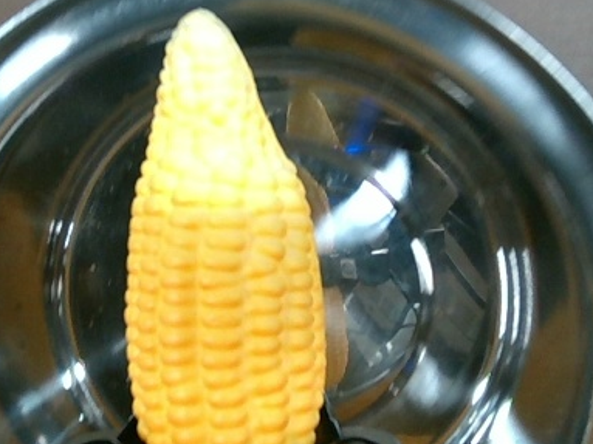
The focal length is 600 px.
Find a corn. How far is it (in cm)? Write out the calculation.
Location: (223, 302)
Edge pixels: (127, 280), (321, 280)
Apparent span = 321 − 127 = 194 px
Physical span ≈ 3.9 cm
Distance = focal length × physical span / apparent span = 600 × 3.9 / 194 = 12.1 cm
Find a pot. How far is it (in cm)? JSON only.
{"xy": [558, 104], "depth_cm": 16.1}
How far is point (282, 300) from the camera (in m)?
0.116
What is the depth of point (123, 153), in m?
0.205
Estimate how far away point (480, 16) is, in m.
0.164
